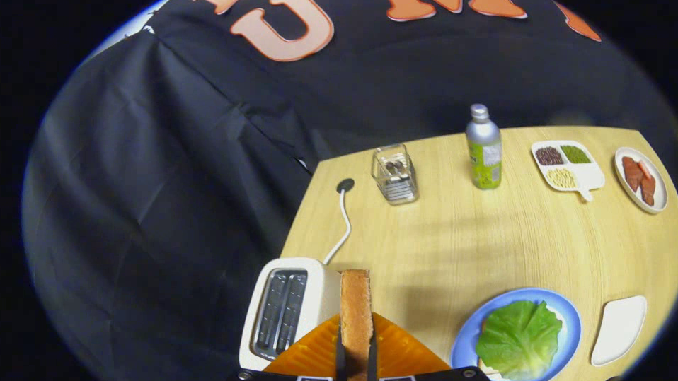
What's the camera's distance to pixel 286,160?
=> 100.0 centimetres
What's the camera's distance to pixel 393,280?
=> 36.9 centimetres
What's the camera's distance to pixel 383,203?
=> 52.2 centimetres
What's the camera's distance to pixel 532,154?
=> 39.0 centimetres
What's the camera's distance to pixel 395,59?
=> 51.7 centimetres
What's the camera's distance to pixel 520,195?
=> 35.0 centimetres
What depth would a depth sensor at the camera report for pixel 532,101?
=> 42.2 centimetres
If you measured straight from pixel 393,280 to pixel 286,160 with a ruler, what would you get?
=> 78.5 centimetres
